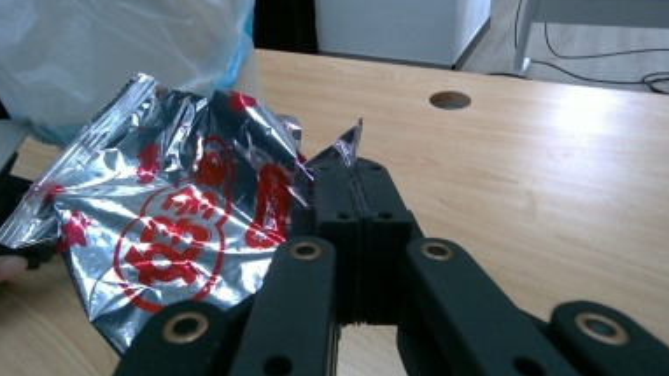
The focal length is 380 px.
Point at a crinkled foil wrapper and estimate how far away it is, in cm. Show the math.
Position in the image: (161, 200)
Endpoints: (84, 303), (263, 107)
Apparent span = √((263 − 84)² + (303 − 107)²) = 265 px
True span ≈ 9.3 cm
Depth = focal length × true span / apparent span = 380 × 9.3 / 265 = 13.3 cm
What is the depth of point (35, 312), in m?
0.29
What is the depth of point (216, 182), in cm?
14.7
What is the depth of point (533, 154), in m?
0.37
